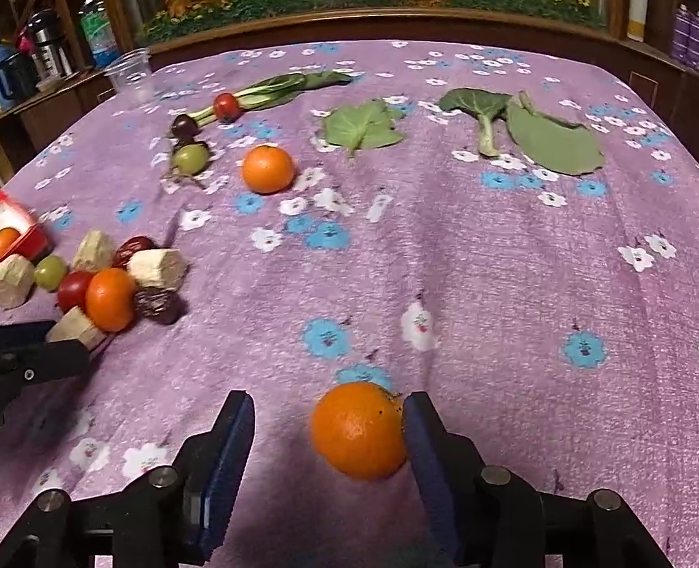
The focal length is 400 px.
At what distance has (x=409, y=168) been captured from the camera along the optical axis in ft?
0.875

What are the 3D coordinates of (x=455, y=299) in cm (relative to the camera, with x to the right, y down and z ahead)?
(5.3, 0.7, 19.1)

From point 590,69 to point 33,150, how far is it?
96.49 inches

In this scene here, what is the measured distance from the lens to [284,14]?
1.111 m

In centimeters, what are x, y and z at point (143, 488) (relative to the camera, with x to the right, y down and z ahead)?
(-4.2, 4.2, 6.6)

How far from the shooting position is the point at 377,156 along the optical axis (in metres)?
0.290

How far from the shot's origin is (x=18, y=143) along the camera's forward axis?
58.77 inches

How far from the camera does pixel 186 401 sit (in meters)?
0.161

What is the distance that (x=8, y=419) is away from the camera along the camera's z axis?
0.496 ft

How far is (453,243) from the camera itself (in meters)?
0.219

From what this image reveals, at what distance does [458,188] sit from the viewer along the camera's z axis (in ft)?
0.846

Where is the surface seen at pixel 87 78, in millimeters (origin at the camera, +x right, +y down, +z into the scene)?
(-996, -813, 1130)

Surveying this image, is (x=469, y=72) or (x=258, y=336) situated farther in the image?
(x=469, y=72)

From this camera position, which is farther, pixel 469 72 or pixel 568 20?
pixel 568 20

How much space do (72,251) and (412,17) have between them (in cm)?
120.1

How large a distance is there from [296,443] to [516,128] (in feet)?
0.997

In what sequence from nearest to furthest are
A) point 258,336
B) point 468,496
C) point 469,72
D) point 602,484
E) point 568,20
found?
point 468,496, point 602,484, point 258,336, point 469,72, point 568,20

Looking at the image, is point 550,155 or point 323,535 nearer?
point 323,535

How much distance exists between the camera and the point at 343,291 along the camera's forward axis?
0.200 meters

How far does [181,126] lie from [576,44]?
1.280 metres

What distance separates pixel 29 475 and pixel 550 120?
47.9cm

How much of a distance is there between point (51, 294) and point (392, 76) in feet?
1.445

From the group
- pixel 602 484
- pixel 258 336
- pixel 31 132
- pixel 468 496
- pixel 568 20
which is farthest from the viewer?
pixel 31 132
